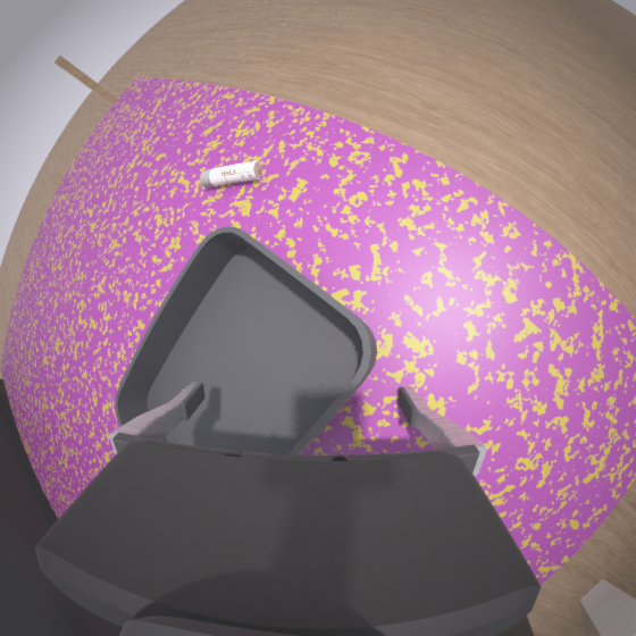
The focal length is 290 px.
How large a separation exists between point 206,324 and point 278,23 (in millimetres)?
2288

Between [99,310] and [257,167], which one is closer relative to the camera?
[257,167]

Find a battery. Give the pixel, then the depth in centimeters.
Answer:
(232, 174), 19.3 centimeters

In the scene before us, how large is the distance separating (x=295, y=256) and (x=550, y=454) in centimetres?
20.6

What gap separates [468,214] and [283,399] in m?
0.161

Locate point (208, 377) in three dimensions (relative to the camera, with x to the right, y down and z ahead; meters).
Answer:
(-0.075, 0.041, 0.190)

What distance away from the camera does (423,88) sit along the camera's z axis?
0.939 meters

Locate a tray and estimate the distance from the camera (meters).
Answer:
(248, 351), 0.183 meters

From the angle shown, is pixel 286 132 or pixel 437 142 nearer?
pixel 286 132

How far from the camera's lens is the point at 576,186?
2.387 feet

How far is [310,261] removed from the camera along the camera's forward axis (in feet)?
0.593

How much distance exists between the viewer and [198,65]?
4.637ft

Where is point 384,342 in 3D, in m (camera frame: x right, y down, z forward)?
(0.038, 0.014, 0.163)

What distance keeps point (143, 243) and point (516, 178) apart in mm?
1132

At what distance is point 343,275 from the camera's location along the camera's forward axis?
174 mm

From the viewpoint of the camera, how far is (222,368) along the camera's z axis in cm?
18.7

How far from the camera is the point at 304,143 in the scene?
0.193 meters

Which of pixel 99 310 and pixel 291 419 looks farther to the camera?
pixel 99 310

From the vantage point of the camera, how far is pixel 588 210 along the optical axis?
0.709 metres
